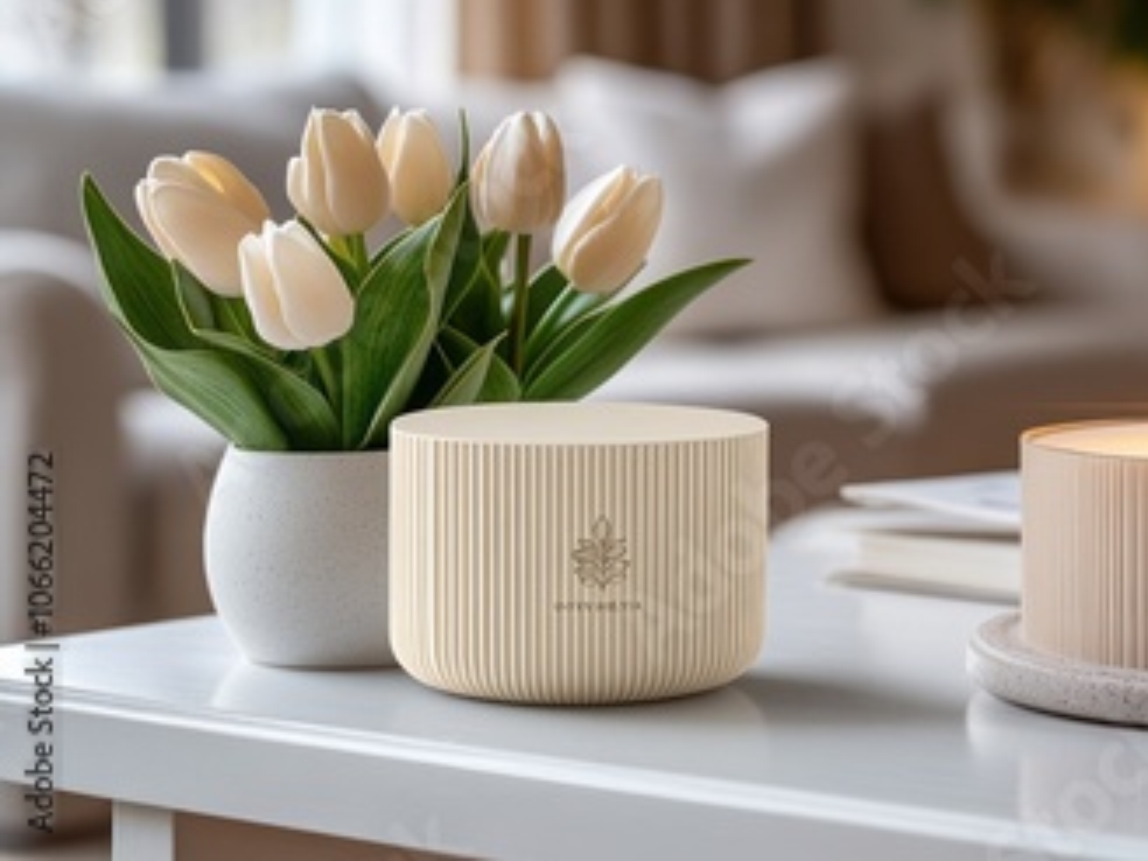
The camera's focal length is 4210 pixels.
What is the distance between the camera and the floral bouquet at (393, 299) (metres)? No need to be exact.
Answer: Approx. 1.48 metres.
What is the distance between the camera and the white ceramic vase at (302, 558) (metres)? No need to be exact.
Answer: Approx. 1.48 metres.
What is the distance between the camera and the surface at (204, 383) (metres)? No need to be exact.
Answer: Approx. 1.48 metres.
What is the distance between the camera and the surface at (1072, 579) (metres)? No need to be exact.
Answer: Approx. 1.39 metres.
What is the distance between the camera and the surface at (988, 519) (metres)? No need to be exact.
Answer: Approx. 1.68 metres.
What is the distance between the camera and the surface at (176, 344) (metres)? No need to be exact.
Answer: Approx. 1.52 metres.
